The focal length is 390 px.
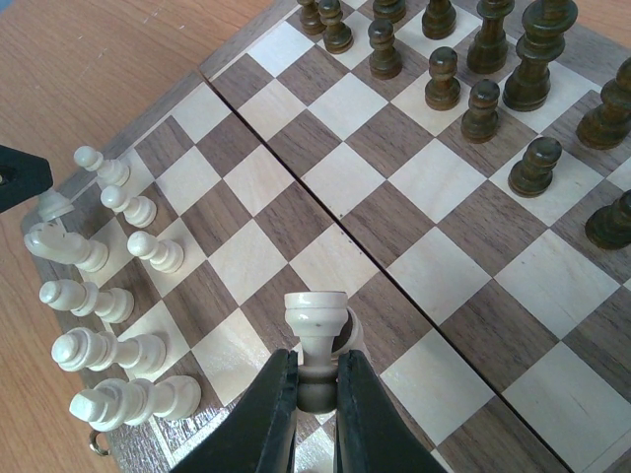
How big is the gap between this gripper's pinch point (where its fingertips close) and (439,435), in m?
0.070

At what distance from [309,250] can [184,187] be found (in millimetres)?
81

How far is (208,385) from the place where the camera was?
0.546ft

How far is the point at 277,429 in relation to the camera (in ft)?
0.194

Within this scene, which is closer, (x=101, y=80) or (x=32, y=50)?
(x=101, y=80)

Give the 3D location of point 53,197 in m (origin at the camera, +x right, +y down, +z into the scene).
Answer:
(-0.135, -0.019, 0.198)

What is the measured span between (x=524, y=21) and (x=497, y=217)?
0.235 ft

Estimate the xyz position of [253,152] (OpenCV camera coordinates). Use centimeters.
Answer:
(-3.2, -4.3, 20.0)

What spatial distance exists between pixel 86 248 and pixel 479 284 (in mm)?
185

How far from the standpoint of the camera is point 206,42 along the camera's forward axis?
0.914 feet

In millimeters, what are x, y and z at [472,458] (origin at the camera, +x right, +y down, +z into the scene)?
(54, 77, 131)

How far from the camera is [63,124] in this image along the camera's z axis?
0.294m

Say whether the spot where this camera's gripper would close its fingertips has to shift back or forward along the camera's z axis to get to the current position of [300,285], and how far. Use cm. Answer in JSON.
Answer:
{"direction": "forward", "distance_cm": 7.4}

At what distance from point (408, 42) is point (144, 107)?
0.613ft

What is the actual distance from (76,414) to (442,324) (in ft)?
0.421

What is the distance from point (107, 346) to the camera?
0.149 metres

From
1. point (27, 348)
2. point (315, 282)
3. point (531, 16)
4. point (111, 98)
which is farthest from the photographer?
point (111, 98)

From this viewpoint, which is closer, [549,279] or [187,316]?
[549,279]

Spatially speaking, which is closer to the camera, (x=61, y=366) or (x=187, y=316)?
(x=61, y=366)

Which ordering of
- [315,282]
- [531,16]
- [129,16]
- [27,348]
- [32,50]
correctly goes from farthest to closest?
[32,50], [129,16], [27,348], [315,282], [531,16]

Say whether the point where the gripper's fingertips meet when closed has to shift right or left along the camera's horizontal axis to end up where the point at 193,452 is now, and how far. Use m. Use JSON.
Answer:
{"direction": "left", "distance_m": 0.018}

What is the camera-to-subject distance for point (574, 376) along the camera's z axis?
130 mm

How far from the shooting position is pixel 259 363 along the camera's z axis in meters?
0.163

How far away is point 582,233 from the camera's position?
0.476 ft

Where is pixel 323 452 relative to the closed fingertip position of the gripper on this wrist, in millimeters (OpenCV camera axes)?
(2, 50, 49)

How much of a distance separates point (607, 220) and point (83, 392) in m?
0.186

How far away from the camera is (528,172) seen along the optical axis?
144 millimetres
